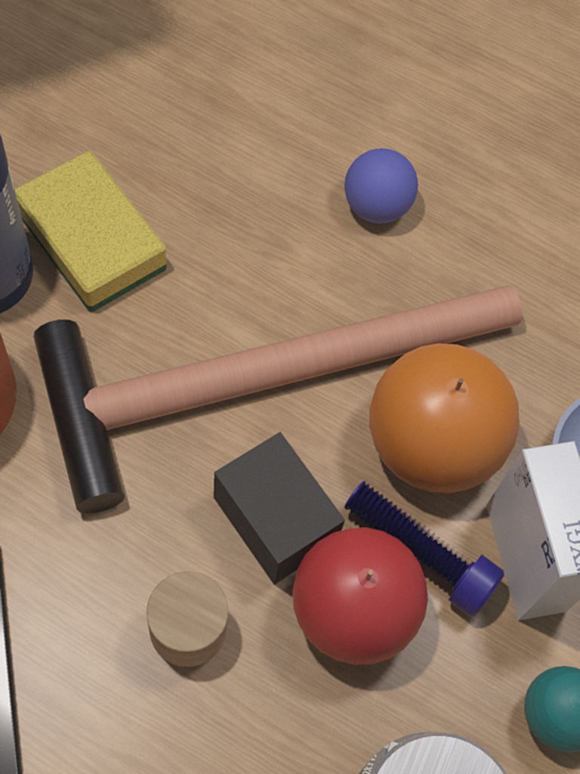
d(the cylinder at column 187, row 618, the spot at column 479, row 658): 16.1 centimetres.
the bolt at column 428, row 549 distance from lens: 63.9 centimetres.
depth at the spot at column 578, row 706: 58.7 centimetres.
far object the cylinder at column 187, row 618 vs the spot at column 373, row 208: The spot at column 373, row 208.
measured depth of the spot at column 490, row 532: 66.8 centimetres.
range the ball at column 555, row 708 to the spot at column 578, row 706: 1.1 centimetres.
